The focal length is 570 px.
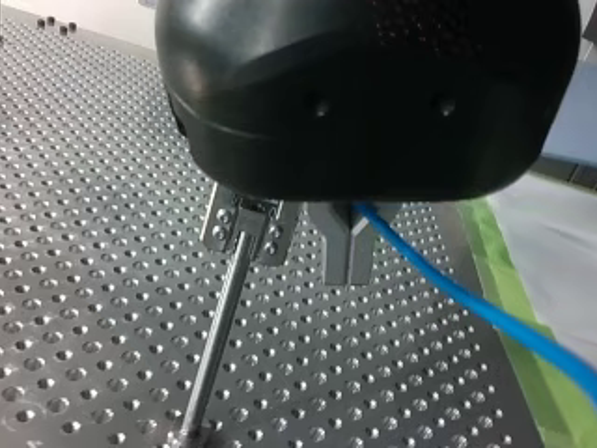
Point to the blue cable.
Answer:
[500,323]

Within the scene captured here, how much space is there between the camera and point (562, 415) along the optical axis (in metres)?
0.348

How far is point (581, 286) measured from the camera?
537mm

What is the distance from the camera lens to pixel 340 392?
0.310 metres

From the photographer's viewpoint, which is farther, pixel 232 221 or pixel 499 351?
pixel 499 351

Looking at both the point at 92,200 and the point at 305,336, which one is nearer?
the point at 305,336

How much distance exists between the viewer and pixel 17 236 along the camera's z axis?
0.352 m

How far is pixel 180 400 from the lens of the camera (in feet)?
0.899

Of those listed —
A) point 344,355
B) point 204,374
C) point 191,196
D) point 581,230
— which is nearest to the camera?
point 204,374

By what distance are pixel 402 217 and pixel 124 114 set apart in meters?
0.293

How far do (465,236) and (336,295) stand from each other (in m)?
0.207

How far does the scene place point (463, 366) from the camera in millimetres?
361

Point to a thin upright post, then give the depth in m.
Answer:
(221,336), 0.227 m

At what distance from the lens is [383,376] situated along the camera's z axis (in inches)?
13.19

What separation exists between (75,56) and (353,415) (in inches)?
22.43

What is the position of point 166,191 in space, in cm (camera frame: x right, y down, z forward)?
(-10.6, -2.6, 45.9)

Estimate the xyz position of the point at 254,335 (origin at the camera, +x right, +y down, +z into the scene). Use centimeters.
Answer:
(-2.6, 6.6, 33.4)

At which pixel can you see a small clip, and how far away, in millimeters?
[243,226], 203 millimeters

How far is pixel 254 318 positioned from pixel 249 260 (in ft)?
0.484

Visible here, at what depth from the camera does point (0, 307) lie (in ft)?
0.972
